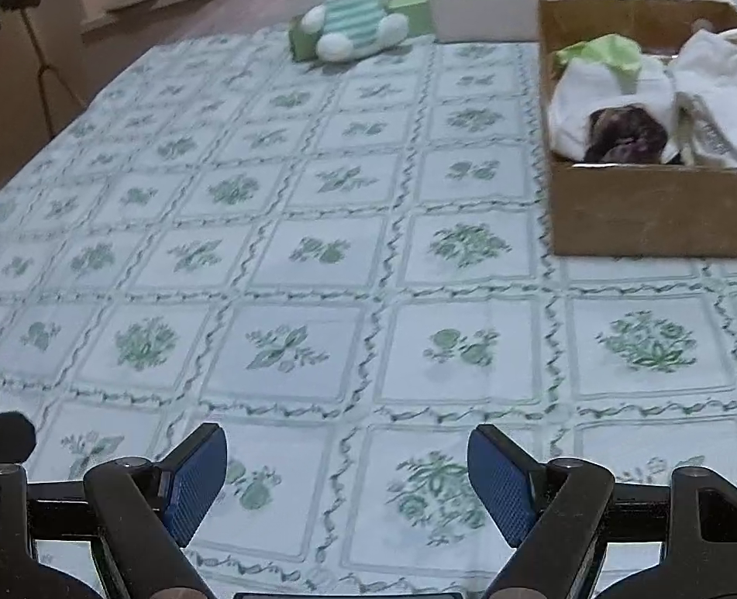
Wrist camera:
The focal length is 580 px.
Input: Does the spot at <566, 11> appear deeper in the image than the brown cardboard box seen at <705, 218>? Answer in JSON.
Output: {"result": true}
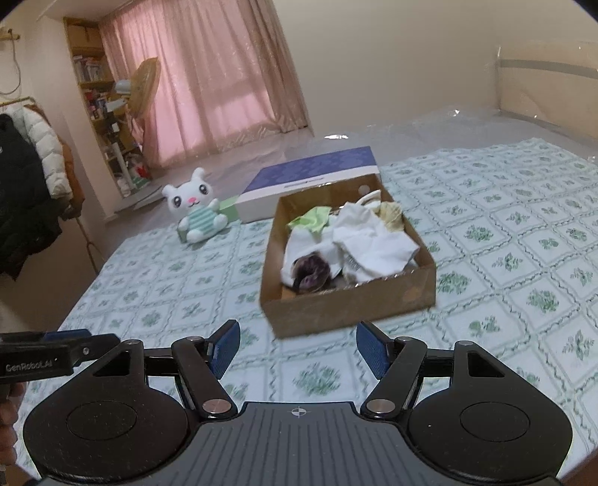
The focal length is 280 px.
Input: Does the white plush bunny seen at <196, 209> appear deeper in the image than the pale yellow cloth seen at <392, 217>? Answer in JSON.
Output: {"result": true}
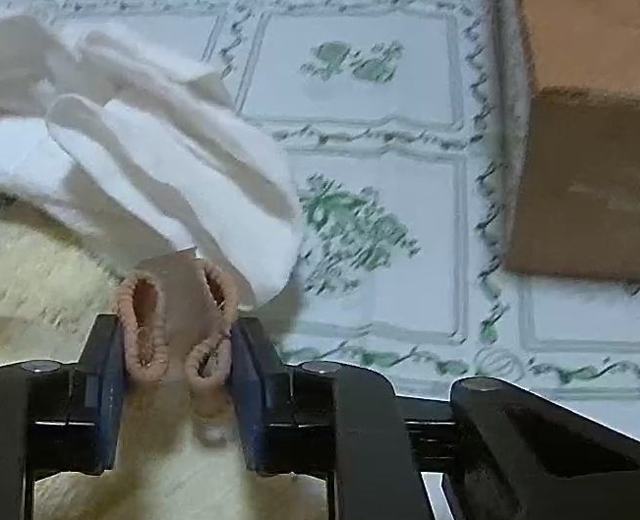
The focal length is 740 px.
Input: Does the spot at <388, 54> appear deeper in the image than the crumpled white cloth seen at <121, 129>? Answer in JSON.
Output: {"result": true}
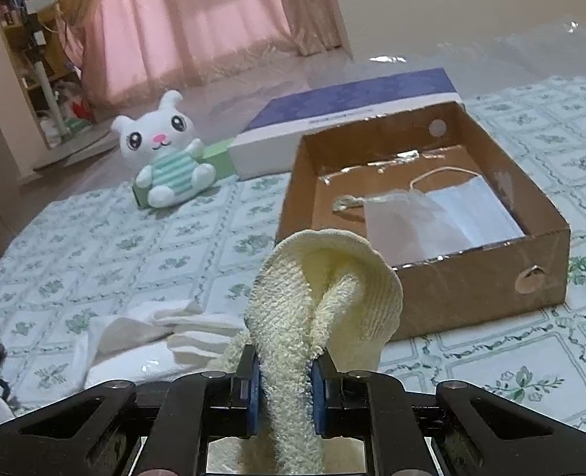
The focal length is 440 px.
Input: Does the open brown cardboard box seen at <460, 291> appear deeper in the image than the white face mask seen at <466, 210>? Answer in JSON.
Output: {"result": false}
